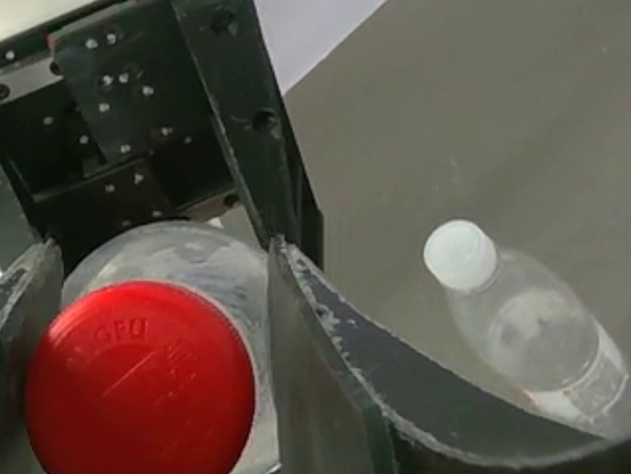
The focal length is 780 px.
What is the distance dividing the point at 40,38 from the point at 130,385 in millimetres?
151

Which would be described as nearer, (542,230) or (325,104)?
(542,230)

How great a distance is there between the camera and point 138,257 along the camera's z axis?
0.179 m

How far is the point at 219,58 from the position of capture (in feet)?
0.737

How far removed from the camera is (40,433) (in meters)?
0.108

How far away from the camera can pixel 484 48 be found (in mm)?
750

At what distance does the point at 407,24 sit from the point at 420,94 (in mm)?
99

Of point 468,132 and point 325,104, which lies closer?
point 468,132

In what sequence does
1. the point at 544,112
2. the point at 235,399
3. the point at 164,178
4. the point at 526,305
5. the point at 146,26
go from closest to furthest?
the point at 235,399, the point at 146,26, the point at 164,178, the point at 526,305, the point at 544,112

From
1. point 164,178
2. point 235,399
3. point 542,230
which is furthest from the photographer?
point 542,230

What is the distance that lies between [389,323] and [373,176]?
2.113ft

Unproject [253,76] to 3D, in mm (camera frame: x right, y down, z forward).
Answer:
(-18, -48, 229)

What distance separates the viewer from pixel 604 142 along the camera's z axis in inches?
25.40

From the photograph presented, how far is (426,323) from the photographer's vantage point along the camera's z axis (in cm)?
10.9

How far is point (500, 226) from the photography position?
66.2cm

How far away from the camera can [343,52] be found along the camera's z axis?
856 mm

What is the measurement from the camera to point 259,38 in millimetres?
226

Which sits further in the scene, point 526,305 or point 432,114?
point 432,114

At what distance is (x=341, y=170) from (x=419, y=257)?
0.459 feet

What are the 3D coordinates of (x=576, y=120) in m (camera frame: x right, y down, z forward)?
(0.209, -0.096, 0.665)

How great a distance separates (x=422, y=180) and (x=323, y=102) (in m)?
0.171

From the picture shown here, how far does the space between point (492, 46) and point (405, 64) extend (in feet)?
0.298

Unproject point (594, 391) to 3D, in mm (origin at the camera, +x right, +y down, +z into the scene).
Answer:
(152, 84, 473)
